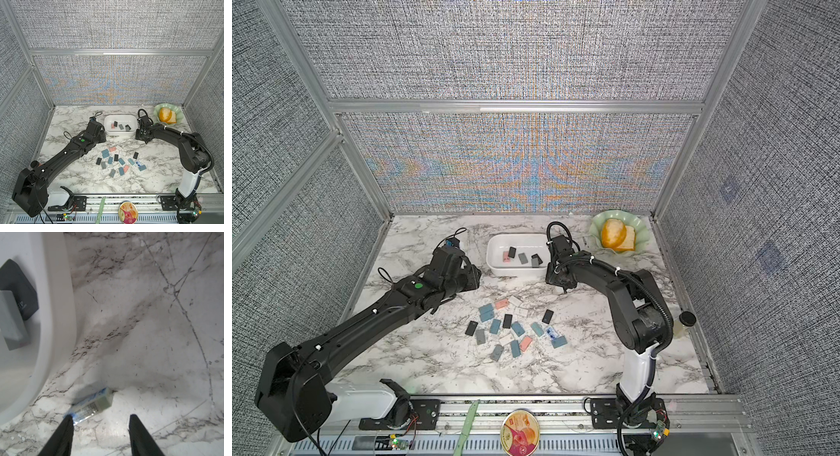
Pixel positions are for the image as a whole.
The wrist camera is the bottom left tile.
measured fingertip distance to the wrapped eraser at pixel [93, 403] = 2 cm
